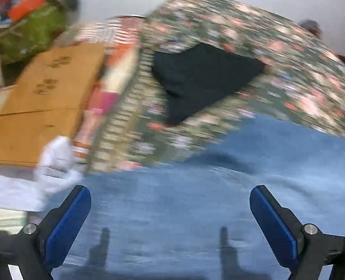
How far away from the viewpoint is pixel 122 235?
7.34 inches

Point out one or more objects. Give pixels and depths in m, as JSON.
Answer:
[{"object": "jeans", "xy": [282, 182], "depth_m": 0.196}, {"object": "black garment", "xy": [201, 79], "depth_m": 0.429}, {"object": "floral bedspread", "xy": [291, 60], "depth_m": 0.447}]

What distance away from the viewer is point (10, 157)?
0.361 meters

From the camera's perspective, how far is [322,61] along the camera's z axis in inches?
17.74

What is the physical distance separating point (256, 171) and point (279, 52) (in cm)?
47.9

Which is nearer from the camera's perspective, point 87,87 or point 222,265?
point 222,265

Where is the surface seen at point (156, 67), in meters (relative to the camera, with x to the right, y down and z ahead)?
(-0.037, -0.174, 0.452)

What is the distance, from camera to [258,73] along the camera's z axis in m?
0.382

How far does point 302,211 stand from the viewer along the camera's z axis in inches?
6.78

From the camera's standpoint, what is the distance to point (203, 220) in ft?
0.613

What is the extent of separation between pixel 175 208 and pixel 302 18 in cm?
191.6

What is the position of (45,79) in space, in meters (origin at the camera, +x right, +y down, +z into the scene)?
(-0.406, -0.188, 0.518)

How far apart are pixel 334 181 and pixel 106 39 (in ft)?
2.940

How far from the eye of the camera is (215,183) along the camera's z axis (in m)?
0.214

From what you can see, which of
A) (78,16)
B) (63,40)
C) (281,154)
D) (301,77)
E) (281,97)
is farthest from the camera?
(78,16)

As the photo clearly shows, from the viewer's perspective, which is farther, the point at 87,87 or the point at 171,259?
the point at 87,87

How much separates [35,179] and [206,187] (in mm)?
446

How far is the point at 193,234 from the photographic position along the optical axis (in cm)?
17.9
